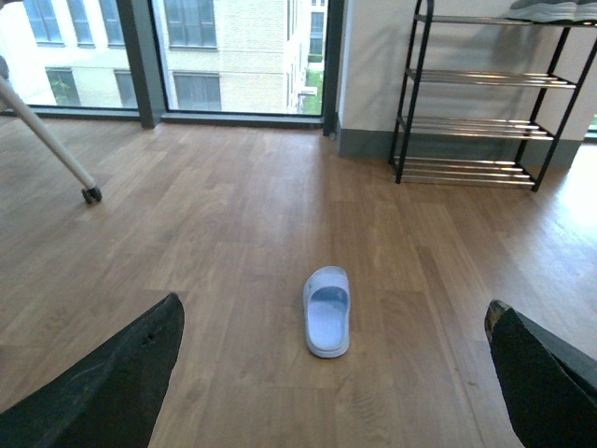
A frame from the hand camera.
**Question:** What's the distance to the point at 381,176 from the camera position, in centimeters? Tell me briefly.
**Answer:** 136 cm, roughly.

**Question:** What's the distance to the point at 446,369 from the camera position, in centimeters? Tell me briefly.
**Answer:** 66 cm, roughly.

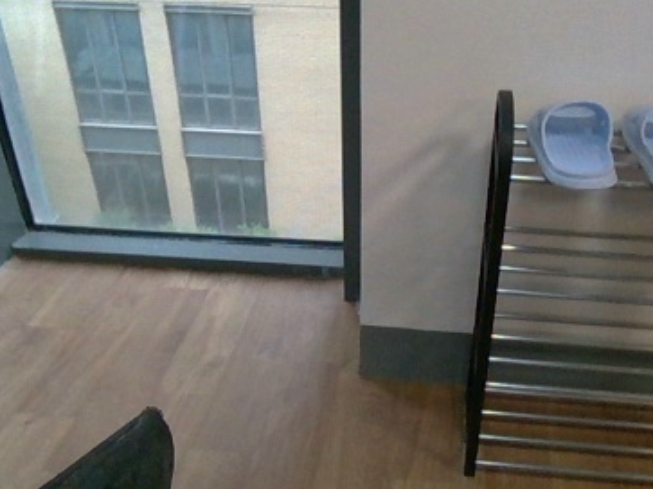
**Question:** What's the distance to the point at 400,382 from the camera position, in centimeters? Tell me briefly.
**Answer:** 123 cm, roughly.

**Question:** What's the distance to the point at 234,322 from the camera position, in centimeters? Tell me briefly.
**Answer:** 145 cm, roughly.

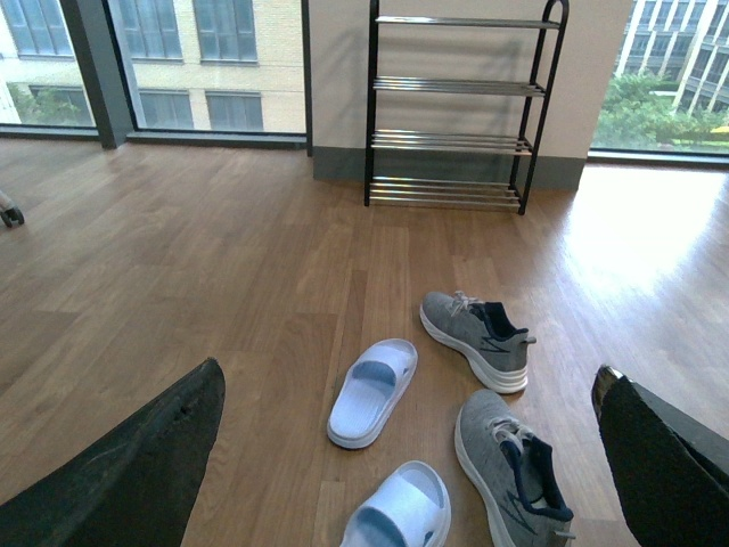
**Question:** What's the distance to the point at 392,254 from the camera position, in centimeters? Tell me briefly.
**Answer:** 115 cm, roughly.

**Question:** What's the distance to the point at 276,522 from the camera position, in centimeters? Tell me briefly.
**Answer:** 58 cm, roughly.

